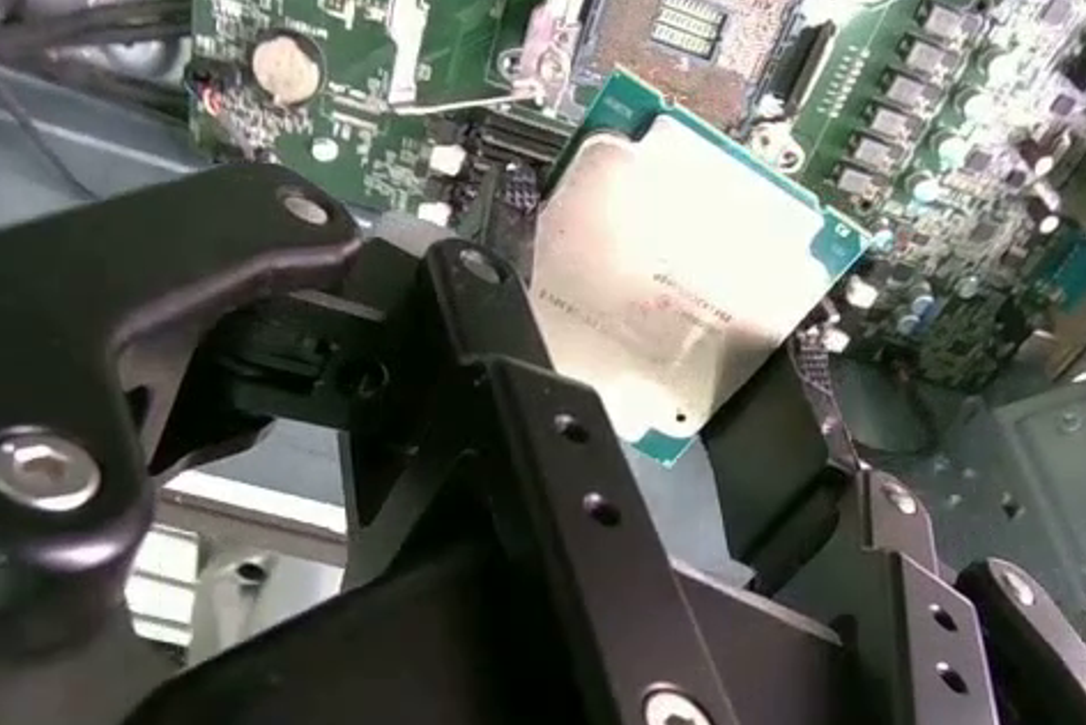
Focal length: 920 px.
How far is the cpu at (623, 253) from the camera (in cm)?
15.4
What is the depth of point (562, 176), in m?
0.138
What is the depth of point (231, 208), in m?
0.100
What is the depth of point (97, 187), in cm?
27.9
